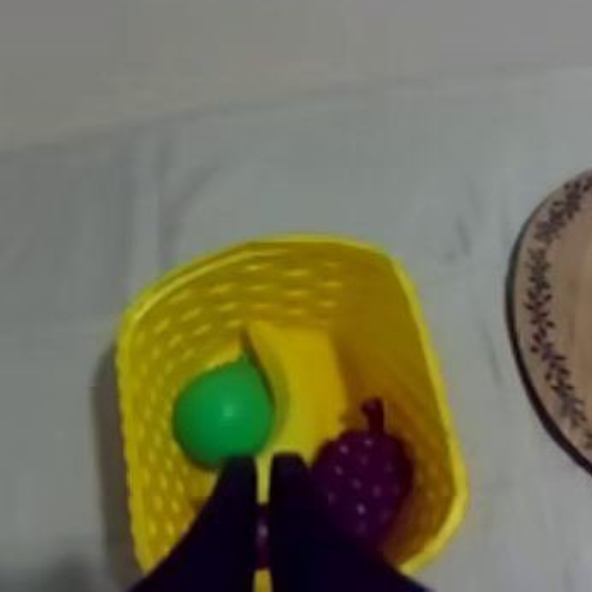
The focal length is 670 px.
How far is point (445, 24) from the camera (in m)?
0.567
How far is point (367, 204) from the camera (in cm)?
56.5
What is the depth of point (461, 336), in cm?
49.6
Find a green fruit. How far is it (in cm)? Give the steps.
Pixel: (224, 416)
Edge pixels: (177, 440), (270, 392)
Span in the image = sqrt((270 - 177)^2 + (440 - 392)^2) = 105 px
True span: about 7.1 cm
Distance from the camera = focal length * true span / span in the image = 670 * 7.1 / 105 = 45.3 cm
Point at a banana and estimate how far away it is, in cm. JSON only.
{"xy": [301, 384], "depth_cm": 45.5}
